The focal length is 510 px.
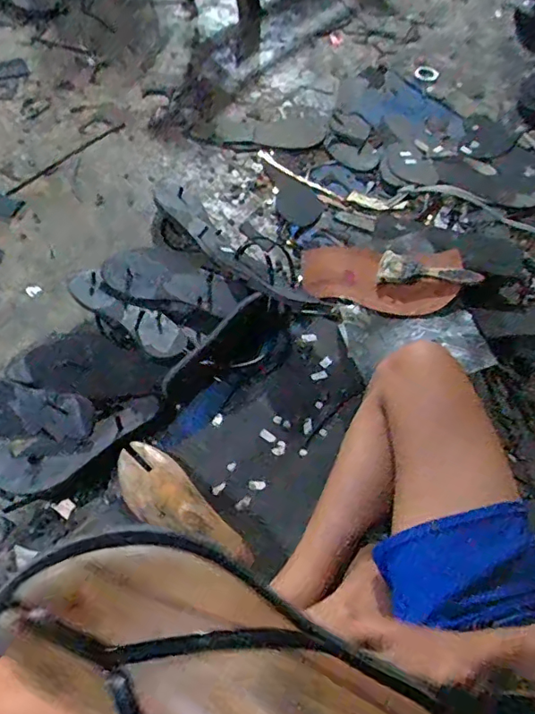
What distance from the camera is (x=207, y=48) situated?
1.328 m

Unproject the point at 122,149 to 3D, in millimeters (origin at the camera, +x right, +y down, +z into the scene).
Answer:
(-319, -454, 1122)

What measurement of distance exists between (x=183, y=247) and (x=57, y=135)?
0.467 meters

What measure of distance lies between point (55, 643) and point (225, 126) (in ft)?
3.891

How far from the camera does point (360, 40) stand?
128.7 centimetres

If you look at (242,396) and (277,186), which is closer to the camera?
(242,396)

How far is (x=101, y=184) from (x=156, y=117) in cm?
25.4

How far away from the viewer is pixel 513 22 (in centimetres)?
124.2

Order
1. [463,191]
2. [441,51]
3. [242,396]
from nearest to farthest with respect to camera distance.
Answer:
[242,396] → [463,191] → [441,51]

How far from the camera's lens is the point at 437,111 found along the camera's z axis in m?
1.129

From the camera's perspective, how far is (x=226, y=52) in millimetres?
1324

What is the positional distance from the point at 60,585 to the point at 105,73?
56.18 inches

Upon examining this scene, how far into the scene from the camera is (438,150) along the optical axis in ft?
3.437

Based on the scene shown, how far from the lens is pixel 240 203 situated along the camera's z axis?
1.019 meters

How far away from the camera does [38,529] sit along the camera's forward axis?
713mm

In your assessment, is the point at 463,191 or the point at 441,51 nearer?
the point at 463,191

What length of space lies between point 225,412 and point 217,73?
0.933 metres

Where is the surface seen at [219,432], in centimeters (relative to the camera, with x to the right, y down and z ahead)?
(-7.1, 11.2, 75.7)

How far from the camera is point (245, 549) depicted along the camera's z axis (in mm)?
644

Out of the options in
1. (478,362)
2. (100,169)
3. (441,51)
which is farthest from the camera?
(441,51)

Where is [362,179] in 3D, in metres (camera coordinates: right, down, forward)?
(0.191, -0.355, 1.024)

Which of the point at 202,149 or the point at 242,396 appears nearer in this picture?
the point at 242,396

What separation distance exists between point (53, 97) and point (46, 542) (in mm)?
1017
